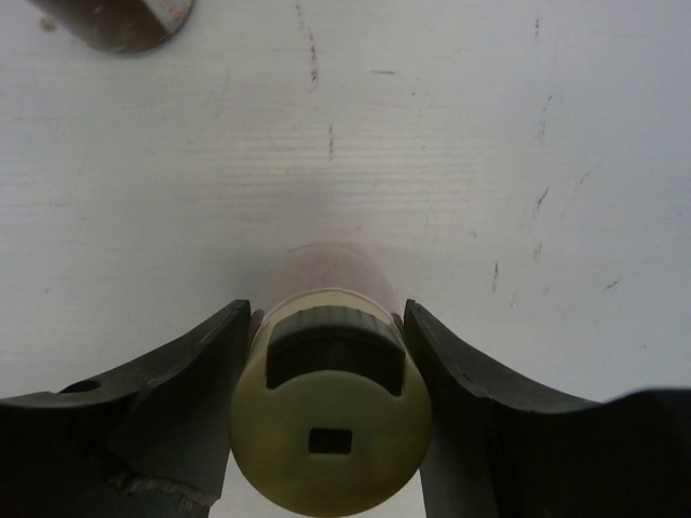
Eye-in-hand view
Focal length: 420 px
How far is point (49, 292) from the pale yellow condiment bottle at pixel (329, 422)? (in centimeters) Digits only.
16.9
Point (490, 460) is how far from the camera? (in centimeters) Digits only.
6.2
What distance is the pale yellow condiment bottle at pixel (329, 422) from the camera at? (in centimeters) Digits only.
9.2
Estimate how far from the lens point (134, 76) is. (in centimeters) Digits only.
18.5
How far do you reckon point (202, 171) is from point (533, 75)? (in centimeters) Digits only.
16.4
